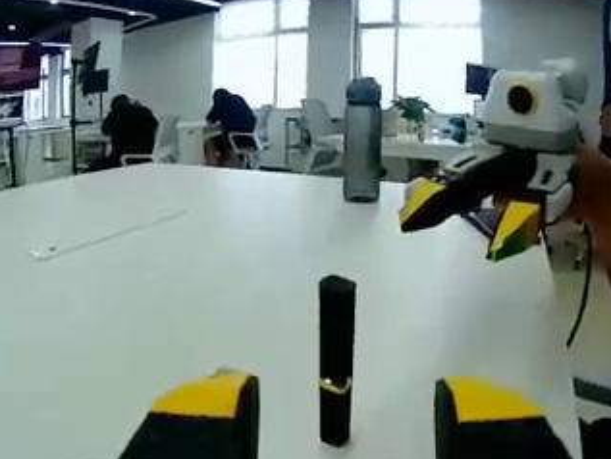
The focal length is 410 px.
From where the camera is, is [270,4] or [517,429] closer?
[517,429]

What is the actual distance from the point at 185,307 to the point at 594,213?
0.384 m

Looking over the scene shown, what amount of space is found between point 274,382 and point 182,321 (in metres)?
0.117

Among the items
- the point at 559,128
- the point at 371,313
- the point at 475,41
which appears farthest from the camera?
the point at 475,41

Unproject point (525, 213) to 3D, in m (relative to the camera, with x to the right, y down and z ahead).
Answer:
(0.144, -0.008, 0.241)

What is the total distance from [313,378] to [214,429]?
0.191m

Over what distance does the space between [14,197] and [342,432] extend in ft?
3.128

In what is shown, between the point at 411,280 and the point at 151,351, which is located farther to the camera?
the point at 411,280

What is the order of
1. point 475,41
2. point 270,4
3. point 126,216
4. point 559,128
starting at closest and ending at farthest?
point 559,128 → point 126,216 → point 475,41 → point 270,4

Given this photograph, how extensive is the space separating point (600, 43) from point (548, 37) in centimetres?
61.4

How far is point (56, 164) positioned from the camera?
5.261m

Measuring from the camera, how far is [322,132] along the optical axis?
2800mm

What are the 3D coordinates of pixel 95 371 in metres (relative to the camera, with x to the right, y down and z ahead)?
(-0.155, 0.106, 0.258)

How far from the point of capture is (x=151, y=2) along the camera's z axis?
4.984m

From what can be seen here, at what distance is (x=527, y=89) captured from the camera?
262mm

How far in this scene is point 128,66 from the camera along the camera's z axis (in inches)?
233.81

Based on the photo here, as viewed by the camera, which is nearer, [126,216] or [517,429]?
[517,429]

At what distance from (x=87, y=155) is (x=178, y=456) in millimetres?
4450

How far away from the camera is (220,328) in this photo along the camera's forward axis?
329mm

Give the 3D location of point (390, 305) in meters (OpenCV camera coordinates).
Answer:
(0.077, 0.071, 0.366)

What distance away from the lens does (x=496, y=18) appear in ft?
12.115

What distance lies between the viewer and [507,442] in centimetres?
7.0

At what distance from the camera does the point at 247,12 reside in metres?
5.068
